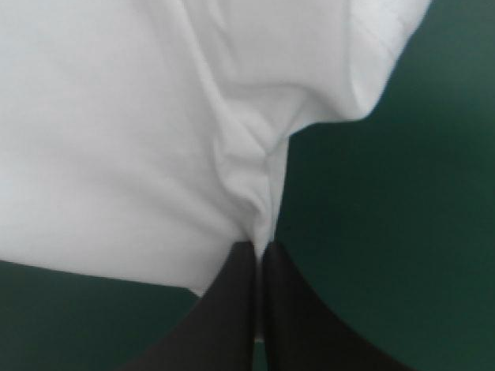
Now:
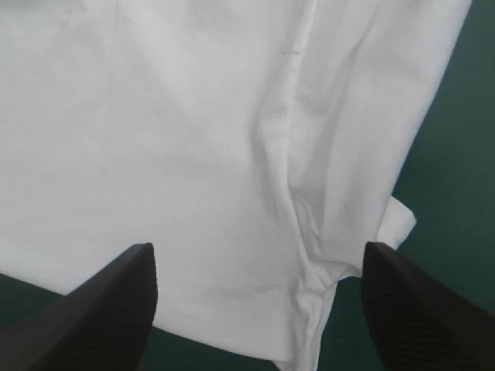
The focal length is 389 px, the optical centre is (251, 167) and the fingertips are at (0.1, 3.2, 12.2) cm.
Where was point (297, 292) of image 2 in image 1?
[219, 169]
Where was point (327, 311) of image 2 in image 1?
[278, 192]
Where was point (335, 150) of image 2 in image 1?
out of view
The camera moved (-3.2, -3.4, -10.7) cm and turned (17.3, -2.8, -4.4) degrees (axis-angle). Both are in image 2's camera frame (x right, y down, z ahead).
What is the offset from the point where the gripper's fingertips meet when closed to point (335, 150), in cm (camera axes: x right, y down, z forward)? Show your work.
Same point in image 1: out of view, so can't triangulate
Depth by eye ≈ 18.2 cm
Right of the camera = (x - centre x) * depth / focal length = (335 - 251) * 18.2 / 389 = 3.9 cm
Down from the camera = (y - centre y) * depth / focal length = (150 - 167) * 18.2 / 389 = -0.8 cm
Offset = (right, down, depth) - fingertips = (3.9, -0.8, 18.2) - (0.1, 3.2, 12.2) = (3.8, -4.0, 6.0) cm
Would the fingertips close on that exact spot? no
